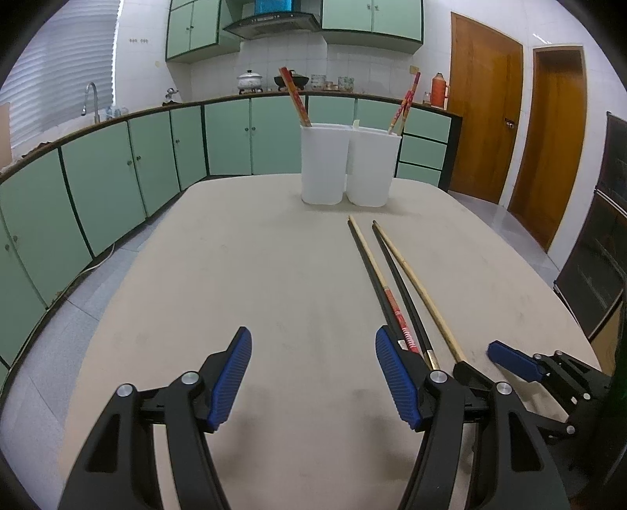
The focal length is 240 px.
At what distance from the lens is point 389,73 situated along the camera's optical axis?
1.609 m

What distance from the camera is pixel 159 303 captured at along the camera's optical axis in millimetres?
195

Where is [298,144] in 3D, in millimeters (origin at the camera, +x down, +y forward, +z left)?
(-979, 1749, 121)

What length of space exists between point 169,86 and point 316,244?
2.667 m

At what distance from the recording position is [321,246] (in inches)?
11.07

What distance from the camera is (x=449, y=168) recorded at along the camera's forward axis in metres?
1.586

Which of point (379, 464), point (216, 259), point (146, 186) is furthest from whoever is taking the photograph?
point (146, 186)

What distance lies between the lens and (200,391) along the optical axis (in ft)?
0.225

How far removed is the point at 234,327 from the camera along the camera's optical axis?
0.184 meters

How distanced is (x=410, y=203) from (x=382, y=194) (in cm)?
7.7

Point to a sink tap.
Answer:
[96, 107]

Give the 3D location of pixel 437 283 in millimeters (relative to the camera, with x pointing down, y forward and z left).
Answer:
(18, 237, -135)

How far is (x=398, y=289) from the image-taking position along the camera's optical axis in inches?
8.96

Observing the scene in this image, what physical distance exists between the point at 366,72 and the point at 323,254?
231.3 centimetres

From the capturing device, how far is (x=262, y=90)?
6.220 ft

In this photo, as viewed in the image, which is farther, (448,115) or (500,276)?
(448,115)

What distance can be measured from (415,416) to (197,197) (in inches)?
17.85

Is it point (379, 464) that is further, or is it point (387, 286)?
point (387, 286)
